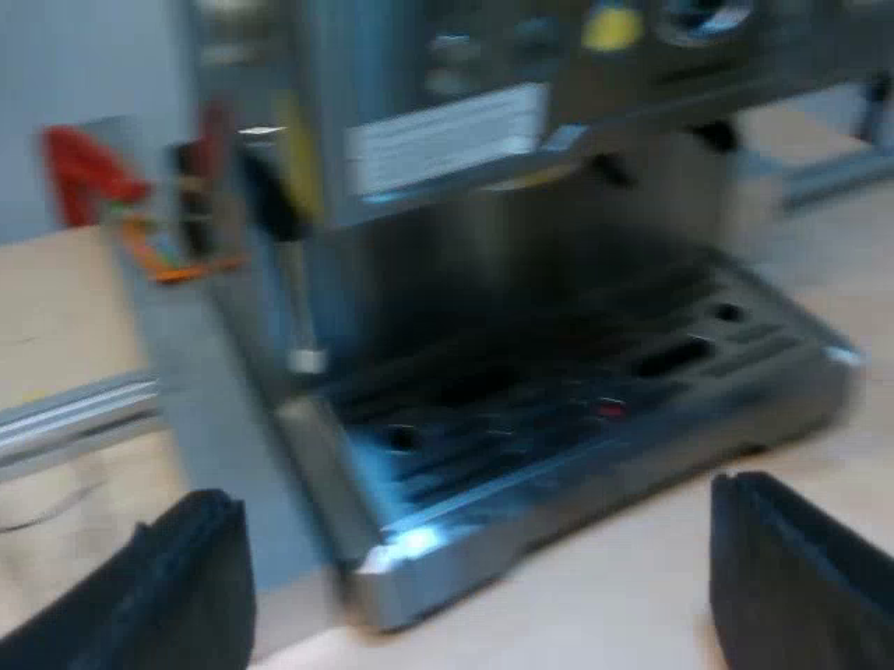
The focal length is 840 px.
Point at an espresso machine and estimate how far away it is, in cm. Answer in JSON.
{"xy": [461, 126], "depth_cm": 28.9}
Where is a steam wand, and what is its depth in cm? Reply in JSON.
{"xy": [296, 293], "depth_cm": 42.7}
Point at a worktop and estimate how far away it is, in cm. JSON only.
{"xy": [601, 600], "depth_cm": 43.2}
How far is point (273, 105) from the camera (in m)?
0.309
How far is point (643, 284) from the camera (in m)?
0.546
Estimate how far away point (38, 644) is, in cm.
7.8
